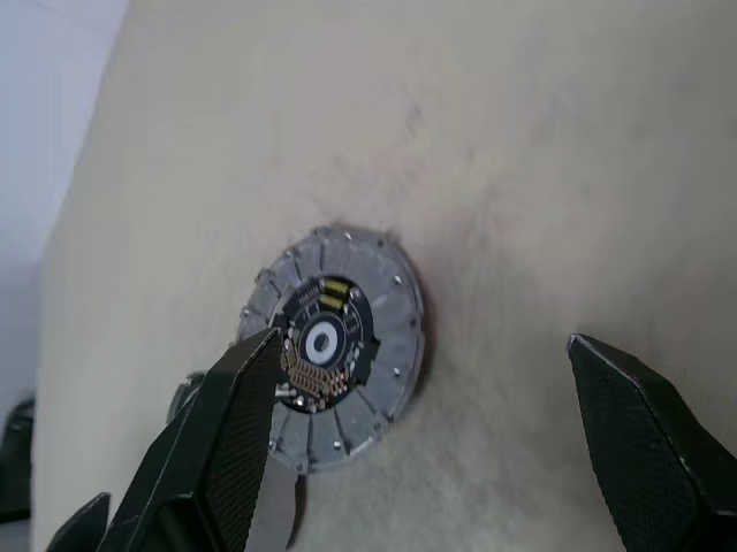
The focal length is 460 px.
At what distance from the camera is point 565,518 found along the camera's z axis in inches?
4.01

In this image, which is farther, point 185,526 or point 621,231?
point 621,231

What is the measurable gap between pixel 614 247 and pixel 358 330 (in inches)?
3.09

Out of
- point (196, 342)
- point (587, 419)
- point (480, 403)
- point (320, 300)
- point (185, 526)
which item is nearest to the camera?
point (185, 526)

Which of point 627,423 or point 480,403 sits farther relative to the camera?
point 480,403

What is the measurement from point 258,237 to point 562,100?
5.91 inches

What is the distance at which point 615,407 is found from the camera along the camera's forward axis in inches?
3.21

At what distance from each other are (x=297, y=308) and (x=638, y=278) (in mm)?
113

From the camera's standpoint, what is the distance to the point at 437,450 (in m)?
0.13

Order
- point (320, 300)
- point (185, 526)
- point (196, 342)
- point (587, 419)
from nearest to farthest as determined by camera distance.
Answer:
point (185, 526)
point (587, 419)
point (320, 300)
point (196, 342)

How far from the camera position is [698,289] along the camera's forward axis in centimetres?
9.2

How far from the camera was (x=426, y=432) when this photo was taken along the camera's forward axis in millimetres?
132

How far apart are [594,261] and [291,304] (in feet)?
0.35

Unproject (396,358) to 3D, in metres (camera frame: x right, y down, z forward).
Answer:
(0.011, 0.024, 0.139)

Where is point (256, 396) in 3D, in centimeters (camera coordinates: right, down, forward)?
(-1.9, 2.2, 8.3)

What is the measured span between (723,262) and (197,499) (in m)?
0.10

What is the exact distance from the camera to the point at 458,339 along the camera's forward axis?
12.9 centimetres

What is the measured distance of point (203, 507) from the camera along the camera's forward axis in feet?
0.20

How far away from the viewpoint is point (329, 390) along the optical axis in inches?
6.05

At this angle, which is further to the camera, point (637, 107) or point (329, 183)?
point (329, 183)

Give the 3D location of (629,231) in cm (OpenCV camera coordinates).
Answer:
(6.0, -1.1, 10.2)

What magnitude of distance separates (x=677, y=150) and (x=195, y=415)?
0.360 ft

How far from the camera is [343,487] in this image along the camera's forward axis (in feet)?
0.50
